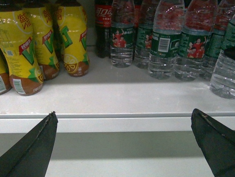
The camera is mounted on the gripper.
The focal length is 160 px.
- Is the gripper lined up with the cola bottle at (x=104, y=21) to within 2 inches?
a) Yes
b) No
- a
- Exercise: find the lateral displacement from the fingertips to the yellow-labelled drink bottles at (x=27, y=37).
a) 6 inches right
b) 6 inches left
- b
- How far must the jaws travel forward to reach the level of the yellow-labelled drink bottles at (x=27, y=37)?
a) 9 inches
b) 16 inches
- a
